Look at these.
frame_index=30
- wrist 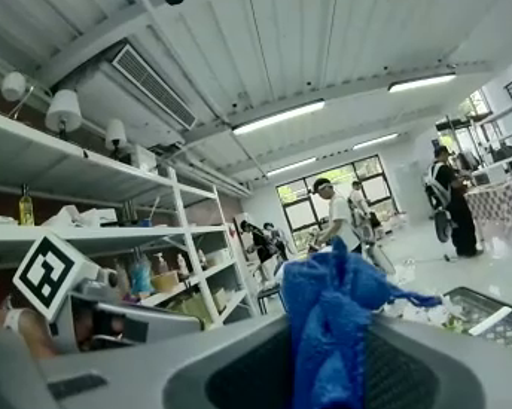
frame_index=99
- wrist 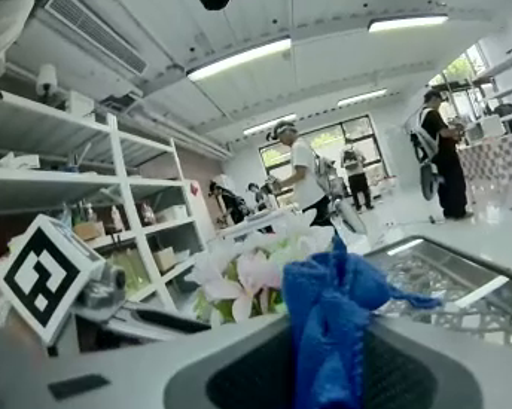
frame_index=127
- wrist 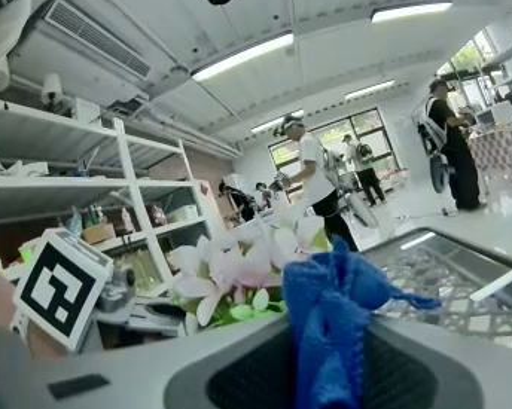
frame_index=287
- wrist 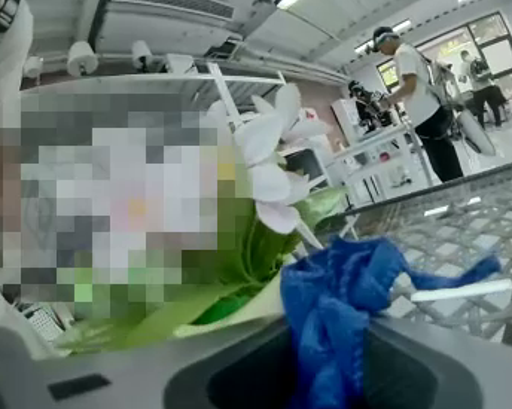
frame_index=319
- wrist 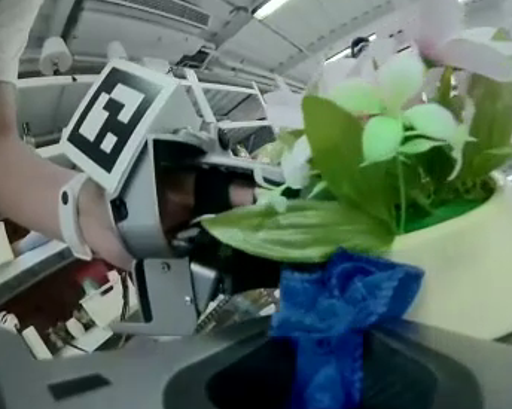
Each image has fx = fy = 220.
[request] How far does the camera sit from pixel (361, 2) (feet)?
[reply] ~8 feet
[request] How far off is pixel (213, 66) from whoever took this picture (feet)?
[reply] ~9 feet
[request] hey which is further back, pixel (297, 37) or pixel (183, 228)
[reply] pixel (297, 37)
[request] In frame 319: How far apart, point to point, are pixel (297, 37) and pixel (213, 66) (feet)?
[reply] ~6 feet
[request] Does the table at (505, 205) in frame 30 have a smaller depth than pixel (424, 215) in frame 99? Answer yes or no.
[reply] yes
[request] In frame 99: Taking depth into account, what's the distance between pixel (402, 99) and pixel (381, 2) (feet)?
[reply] ~10 feet
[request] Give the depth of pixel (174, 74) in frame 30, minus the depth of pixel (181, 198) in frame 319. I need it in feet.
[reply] 7 feet
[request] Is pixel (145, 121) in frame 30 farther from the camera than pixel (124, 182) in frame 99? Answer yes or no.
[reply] yes
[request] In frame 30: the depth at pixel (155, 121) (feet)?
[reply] ~7 feet
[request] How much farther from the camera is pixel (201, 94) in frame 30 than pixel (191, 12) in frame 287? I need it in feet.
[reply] 2 feet
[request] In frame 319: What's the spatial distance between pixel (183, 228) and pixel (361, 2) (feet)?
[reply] ~14 feet
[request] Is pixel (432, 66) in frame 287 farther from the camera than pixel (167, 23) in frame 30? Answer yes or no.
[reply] no
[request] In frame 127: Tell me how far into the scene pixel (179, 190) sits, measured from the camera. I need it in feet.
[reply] ~9 feet
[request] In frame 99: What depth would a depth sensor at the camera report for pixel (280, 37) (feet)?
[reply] ~7 feet
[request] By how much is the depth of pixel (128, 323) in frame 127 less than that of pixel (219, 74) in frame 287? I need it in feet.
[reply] 6 feet
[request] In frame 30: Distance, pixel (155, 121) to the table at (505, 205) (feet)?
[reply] ~13 feet
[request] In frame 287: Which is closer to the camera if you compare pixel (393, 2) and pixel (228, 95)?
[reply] pixel (228, 95)
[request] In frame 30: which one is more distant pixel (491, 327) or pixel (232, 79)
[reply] pixel (232, 79)
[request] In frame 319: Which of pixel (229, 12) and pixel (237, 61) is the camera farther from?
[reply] pixel (237, 61)
